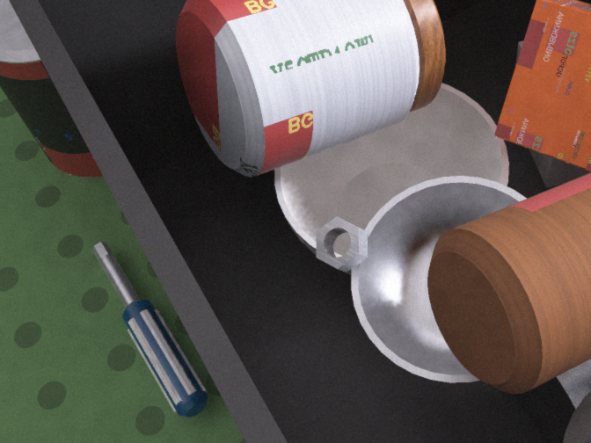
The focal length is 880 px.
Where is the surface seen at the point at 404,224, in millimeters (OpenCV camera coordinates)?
(48, 1, 383)

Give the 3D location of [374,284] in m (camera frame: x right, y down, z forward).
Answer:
(0.034, 0.027, 0.377)

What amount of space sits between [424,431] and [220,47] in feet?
0.661

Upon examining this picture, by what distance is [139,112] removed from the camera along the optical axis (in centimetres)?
47.4

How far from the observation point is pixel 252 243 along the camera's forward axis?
48.2 cm

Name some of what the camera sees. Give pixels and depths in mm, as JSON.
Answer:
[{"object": "jar", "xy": [304, 73], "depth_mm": 369}, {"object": "nut", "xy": [329, 237], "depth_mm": 371}, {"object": "screwdriver", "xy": [156, 342], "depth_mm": 444}]

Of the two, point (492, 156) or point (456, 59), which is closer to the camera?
point (492, 156)

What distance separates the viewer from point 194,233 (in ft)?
1.611

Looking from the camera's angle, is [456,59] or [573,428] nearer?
[573,428]

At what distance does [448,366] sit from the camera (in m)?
0.358

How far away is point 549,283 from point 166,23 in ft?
0.808

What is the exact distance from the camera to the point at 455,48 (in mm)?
532

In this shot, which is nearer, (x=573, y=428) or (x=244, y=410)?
(x=244, y=410)

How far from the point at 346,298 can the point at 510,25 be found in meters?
0.208

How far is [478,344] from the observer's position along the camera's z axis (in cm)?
29.7

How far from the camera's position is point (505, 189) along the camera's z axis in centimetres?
36.5

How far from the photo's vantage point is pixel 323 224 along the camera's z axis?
1.538 feet

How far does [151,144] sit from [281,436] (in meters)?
0.277
